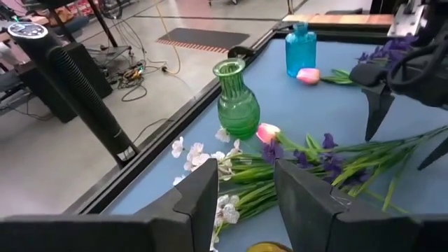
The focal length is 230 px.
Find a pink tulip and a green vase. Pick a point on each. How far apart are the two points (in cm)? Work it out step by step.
Pink tulip: pixel (268, 130), depth ≈ 36.8 cm
Green vase: pixel (239, 107), depth ≈ 36.4 cm
Offset across the image ≈ 6.0 cm
Depth offset = 36.8 − 36.4 = 0.4 cm
Straight-line distance = √(offset across the image² + depth offset²) = √(6.0² + 0.4²) = 6.0 cm
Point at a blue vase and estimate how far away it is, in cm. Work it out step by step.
Position in the image: (301, 39)
Edge pixels: (301, 22), (301, 68)
Apparent size = 68 − 22 = 46 px
Physical size ≈ 9.1 cm
Depth = focal length × physical size / apparent size = 230 × 9.1 / 46 = 45.5 cm
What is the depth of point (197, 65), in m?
2.56
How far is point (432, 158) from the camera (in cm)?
27.0
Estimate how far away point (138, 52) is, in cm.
320.6
